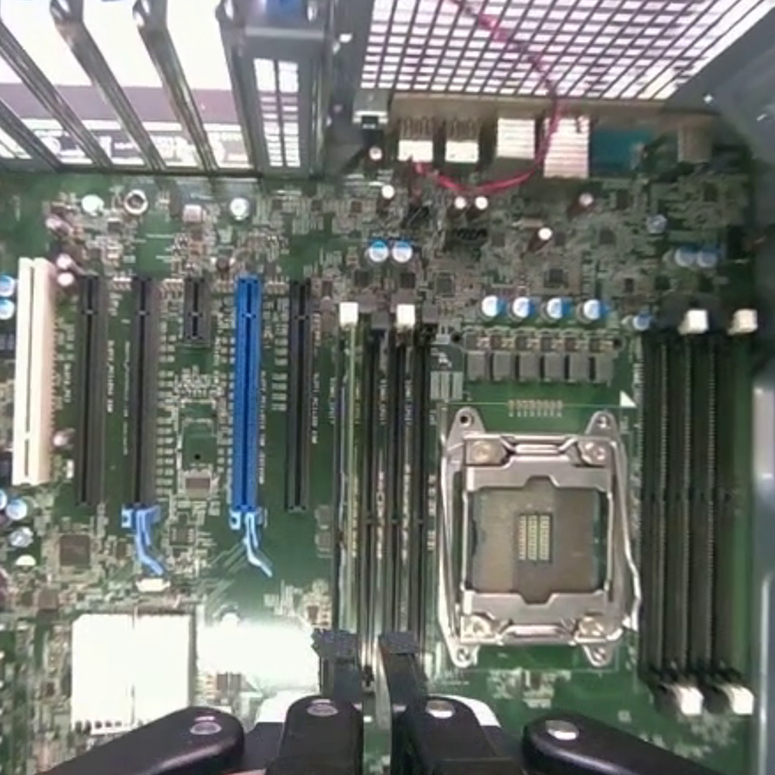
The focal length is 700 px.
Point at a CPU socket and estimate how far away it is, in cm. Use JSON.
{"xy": [535, 542], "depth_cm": 27.9}
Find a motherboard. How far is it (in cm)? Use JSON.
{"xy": [269, 415], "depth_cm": 27.9}
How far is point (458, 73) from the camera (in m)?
0.234
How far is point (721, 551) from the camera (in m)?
0.282
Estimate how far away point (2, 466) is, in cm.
27.1
